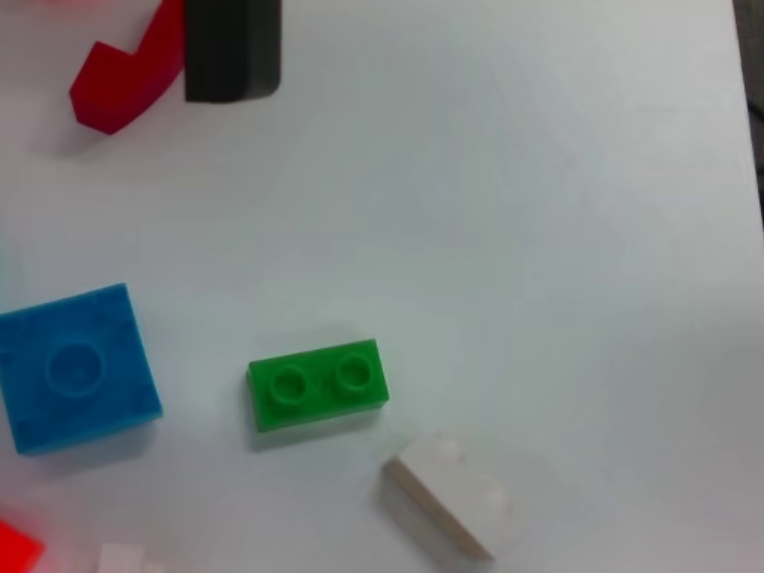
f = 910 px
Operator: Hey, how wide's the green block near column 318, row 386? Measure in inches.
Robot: 0.6 inches
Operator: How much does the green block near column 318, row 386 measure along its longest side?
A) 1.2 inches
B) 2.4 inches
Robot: A
